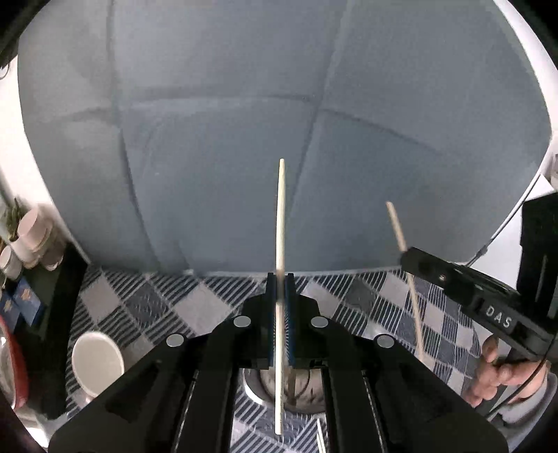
How far from the camera would you say the surface at (x=120, y=143) is? I need it in inches. No need to be exact. Number only.
7
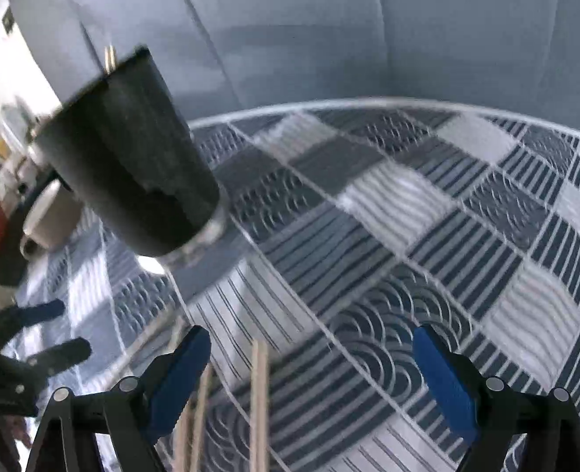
How far from the camera would you say the surface at (x=322, y=357) is? I need it in inches. No need to be exact. Number only.
6
